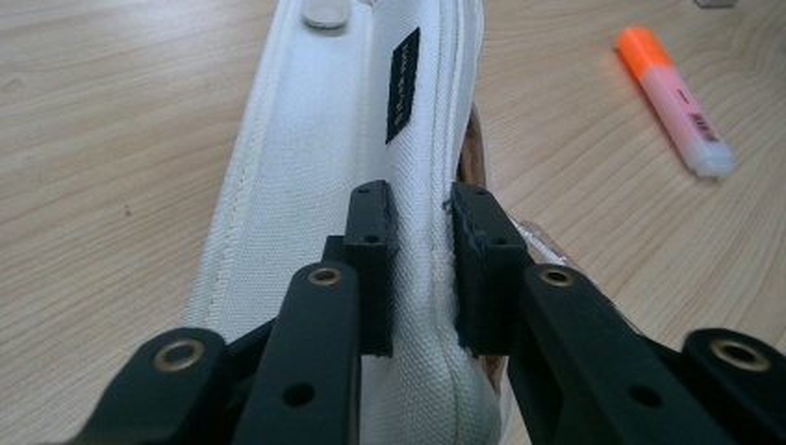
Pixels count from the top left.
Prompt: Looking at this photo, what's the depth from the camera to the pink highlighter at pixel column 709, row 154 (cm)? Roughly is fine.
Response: 24 cm

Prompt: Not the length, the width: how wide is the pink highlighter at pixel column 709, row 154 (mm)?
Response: 25 mm

